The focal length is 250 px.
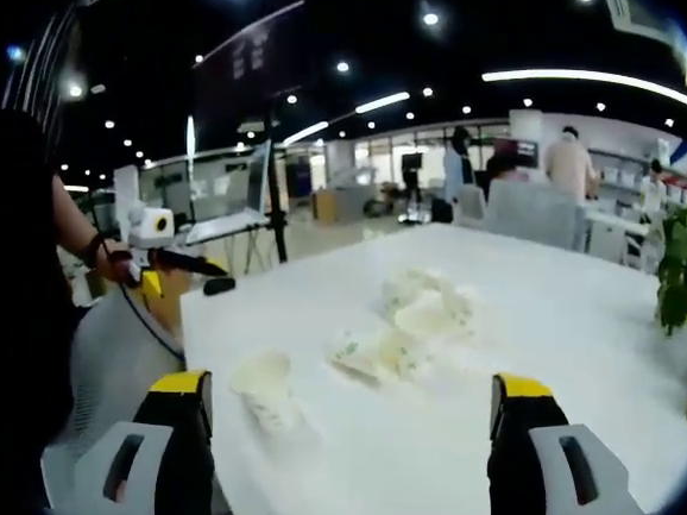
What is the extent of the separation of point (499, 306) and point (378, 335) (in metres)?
0.308

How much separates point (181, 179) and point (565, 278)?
21.162ft

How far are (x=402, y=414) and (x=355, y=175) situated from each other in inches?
222.15

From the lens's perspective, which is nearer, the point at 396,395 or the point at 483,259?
the point at 396,395

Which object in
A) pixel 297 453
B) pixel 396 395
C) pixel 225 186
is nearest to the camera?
pixel 297 453

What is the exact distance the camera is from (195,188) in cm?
496.4

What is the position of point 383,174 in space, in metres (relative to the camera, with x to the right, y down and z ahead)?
(0.933, -1.972, 5.704)

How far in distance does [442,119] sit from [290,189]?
12.599 feet

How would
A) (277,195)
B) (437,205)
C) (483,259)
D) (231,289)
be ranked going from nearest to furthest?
(231,289), (483,259), (277,195), (437,205)

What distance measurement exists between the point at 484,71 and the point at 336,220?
161.67 inches

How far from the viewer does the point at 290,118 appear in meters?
5.023

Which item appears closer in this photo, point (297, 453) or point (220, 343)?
point (297, 453)

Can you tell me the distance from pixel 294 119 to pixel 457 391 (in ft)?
19.740

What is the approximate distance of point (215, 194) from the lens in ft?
16.887

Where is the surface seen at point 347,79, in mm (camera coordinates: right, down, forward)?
(53, -3049, 3535)

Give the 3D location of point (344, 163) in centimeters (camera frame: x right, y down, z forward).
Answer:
(0.8, -222.7, 570.9)

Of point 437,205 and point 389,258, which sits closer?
point 389,258

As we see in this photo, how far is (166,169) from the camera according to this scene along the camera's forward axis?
4.620 m

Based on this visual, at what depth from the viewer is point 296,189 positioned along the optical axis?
5602mm

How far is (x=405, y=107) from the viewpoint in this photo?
4.982 meters

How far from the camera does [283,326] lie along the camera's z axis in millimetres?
453

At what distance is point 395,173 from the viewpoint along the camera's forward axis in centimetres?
562.7

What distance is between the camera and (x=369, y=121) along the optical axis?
5439 millimetres
